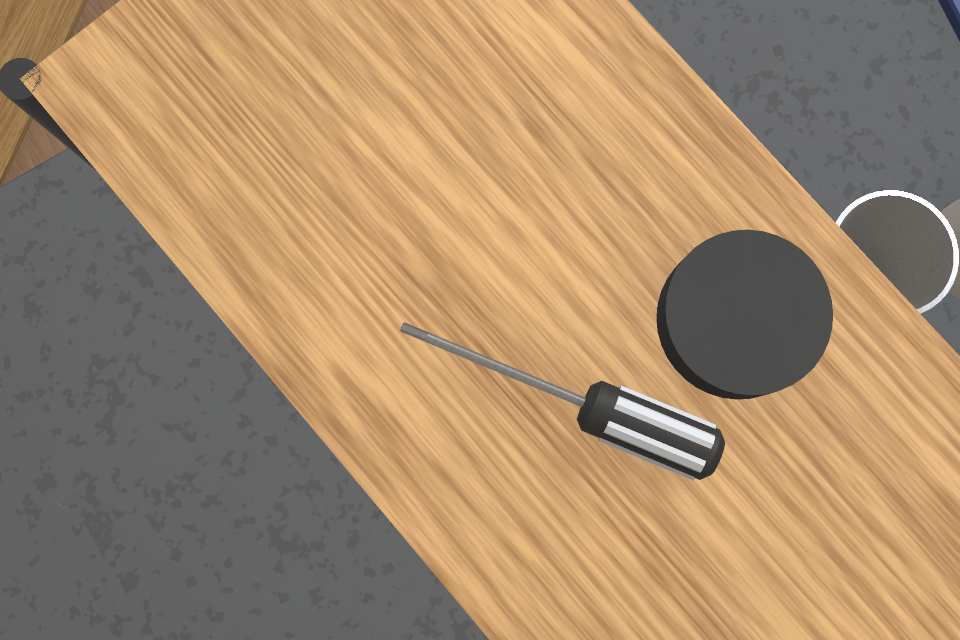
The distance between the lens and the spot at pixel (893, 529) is 15.7 inches.
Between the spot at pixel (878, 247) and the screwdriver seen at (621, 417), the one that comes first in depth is the screwdriver seen at (621, 417).
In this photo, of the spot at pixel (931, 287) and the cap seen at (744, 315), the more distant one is the spot at pixel (931, 287).
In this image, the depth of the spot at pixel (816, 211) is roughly 16.4 inches.
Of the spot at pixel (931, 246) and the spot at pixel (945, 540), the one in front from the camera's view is the spot at pixel (945, 540).
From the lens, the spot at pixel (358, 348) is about 16.0 inches away.
